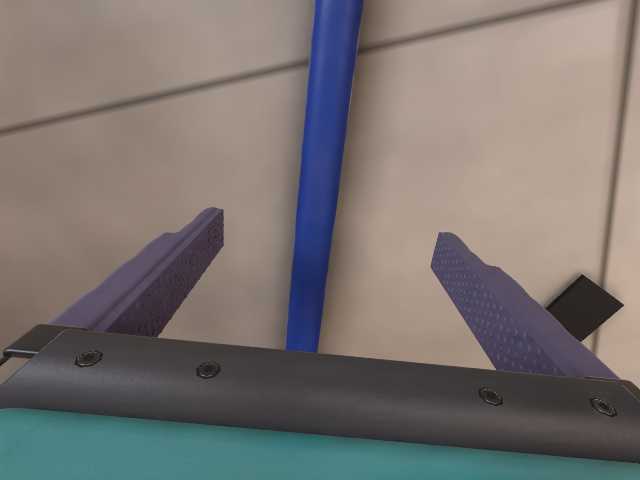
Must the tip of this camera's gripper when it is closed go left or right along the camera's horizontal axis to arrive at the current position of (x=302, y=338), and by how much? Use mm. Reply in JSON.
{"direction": "left", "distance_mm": 21}

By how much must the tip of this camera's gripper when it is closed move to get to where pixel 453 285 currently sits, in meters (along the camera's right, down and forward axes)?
(0.063, 0.024, -0.033)

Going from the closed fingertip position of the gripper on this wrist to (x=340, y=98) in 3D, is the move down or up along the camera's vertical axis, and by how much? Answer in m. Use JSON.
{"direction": "up", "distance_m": 0.090}

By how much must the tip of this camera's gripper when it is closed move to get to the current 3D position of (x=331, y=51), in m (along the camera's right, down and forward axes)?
(0.001, -0.114, 0.000)

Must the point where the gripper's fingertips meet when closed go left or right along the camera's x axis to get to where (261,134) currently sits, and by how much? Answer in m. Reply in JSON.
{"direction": "left", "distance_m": 0.050}

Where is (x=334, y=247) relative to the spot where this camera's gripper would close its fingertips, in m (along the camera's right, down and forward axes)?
(0.006, 0.007, 0.079)

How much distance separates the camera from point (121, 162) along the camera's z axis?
10.35 inches

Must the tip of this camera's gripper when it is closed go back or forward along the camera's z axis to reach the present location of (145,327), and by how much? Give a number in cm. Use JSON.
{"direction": "back", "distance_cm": 9.2}

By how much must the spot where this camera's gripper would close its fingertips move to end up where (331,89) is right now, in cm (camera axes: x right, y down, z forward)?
(0.1, -9.5, 0.8)

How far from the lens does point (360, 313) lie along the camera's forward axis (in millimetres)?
311

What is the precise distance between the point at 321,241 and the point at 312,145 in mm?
70

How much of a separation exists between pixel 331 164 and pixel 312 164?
13mm

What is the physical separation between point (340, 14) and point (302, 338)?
0.235m

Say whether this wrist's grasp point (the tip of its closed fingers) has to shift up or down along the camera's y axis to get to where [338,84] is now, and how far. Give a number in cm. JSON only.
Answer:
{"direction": "up", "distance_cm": 9.8}

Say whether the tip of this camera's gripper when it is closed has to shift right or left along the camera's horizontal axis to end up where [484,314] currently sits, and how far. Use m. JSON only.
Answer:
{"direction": "right", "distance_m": 0.063}

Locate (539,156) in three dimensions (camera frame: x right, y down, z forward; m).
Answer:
(0.166, -0.063, 0.257)

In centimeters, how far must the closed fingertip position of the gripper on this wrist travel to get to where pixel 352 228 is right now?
7.6

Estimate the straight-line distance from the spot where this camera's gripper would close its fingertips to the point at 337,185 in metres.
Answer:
0.053

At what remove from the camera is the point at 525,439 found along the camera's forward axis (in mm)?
62

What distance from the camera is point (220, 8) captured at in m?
0.225
